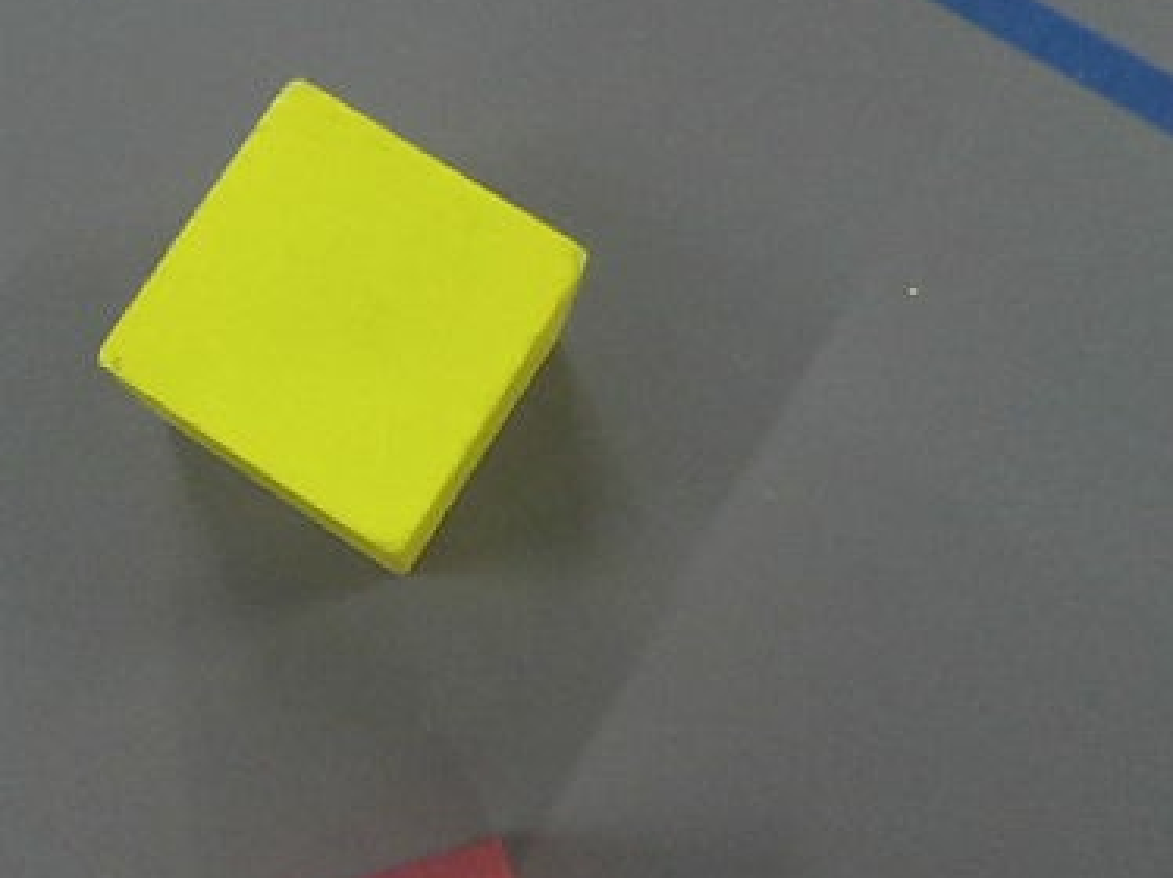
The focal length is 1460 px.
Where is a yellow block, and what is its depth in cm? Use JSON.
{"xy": [346, 324], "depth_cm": 19.6}
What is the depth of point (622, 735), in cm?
23.4
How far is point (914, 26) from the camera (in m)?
0.256
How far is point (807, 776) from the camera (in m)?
0.231
